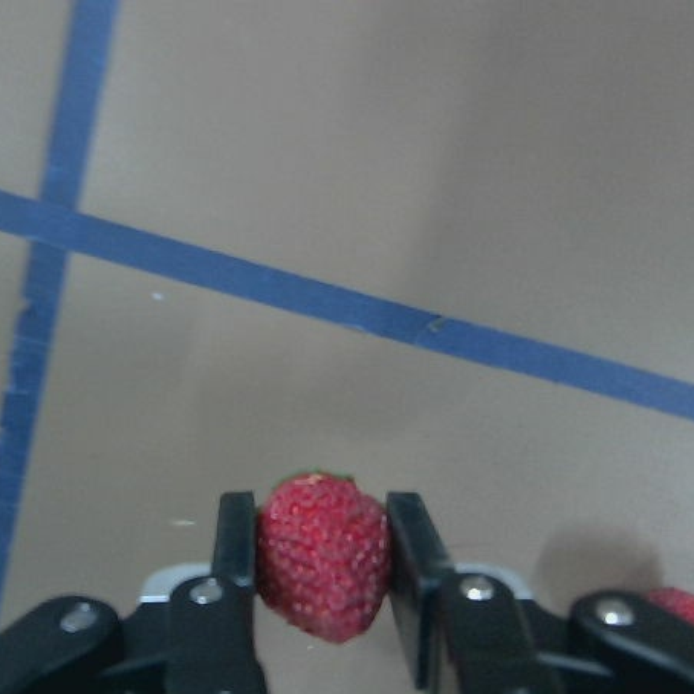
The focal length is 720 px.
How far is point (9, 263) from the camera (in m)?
0.175
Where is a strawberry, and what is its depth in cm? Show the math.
Pixel: (324, 543)
Edge pixels: (324, 473), (324, 638)
Apparent size = 638 − 473 = 165 px
Actual size ≈ 3.2 cm
Distance from the camera = focal length × actual size / apparent size = 720 × 3.2 / 165 = 14.0 cm
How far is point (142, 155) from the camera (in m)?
0.168
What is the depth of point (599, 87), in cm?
17.0
